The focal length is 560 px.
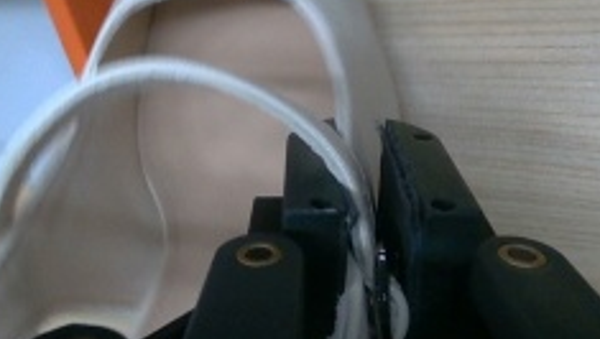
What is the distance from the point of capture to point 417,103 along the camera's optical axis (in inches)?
5.96

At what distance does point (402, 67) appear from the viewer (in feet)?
0.509

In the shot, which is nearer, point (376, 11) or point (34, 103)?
point (376, 11)

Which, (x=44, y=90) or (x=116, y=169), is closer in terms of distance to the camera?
(x=116, y=169)

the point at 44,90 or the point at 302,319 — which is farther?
the point at 44,90

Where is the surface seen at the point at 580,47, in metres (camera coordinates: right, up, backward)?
(0.073, 0.032, -0.141)

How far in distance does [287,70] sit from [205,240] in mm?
54

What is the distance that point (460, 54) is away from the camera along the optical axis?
151mm

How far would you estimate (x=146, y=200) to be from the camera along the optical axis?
0.161 metres

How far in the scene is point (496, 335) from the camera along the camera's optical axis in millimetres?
63

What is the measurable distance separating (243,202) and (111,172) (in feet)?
0.119

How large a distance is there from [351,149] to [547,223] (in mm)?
66

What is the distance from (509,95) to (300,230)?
8.8cm

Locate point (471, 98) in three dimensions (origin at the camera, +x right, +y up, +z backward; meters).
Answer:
(0.046, 0.019, -0.147)

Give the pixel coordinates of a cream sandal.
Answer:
(210, 95)

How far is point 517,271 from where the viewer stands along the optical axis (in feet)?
0.228

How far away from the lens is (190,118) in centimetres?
16.1

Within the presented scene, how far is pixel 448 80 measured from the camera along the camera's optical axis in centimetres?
15.0
